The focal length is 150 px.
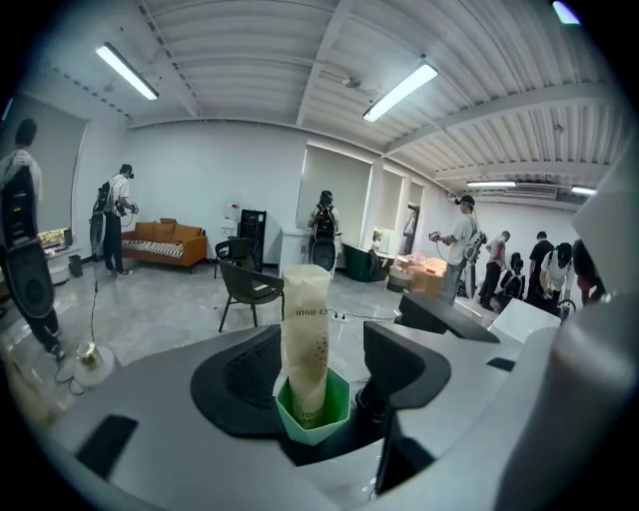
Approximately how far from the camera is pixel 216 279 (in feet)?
6.073

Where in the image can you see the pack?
(304, 339)

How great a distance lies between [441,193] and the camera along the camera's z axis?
3.639m

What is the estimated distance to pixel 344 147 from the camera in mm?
2682

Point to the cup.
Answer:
[313,407]

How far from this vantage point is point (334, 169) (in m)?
2.792

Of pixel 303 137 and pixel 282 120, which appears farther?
pixel 303 137

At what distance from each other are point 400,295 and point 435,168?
3.222m

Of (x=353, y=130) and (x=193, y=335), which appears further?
(x=353, y=130)

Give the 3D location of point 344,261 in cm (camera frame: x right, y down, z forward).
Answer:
(47.8, 20.1, 295.7)

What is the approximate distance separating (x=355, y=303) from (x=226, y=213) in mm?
2347

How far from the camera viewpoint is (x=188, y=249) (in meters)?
1.781

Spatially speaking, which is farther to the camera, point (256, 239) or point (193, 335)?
point (256, 239)

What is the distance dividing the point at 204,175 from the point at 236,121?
3.677 feet

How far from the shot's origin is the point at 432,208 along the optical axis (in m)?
3.646

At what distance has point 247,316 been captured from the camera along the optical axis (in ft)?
4.323

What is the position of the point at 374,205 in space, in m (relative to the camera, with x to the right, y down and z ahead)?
(1.195, -1.037, 3.153)

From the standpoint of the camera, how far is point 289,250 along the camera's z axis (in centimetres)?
230.6

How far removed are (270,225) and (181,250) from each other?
147.2 cm
